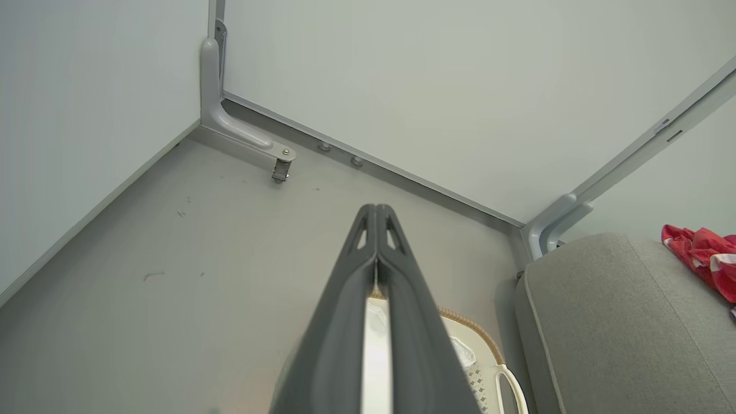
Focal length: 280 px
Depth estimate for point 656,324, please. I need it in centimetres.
around 42cm
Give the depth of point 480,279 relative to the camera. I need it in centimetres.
around 81cm
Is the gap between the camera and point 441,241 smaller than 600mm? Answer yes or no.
no
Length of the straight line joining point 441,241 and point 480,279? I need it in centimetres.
around 16cm
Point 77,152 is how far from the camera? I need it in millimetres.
around 360mm
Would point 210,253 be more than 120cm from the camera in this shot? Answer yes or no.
no
